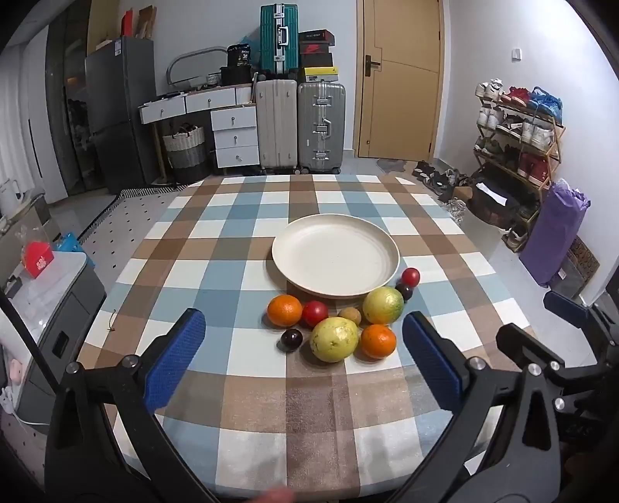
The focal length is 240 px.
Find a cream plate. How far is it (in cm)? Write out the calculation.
Position in the image: (332, 255)
Endpoints: (272, 255), (399, 255)
Apparent size = 399 - 272 = 127 px
Physical size ≈ 19.8 cm
Depth = focal length × physical size / apparent size = 240 × 19.8 / 127 = 37.4 cm
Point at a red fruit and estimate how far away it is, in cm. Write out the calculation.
Position in the image: (314, 311)
Endpoints: (303, 319), (325, 305)
Apparent size = √((325 - 303)² + (319 - 305)²) = 26 px
Physical size ≈ 3.1 cm
Depth = focal length × physical size / apparent size = 240 × 3.1 / 26 = 28.6 cm
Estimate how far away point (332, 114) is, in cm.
156.5
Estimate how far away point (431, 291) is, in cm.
32.0
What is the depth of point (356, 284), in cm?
33.4
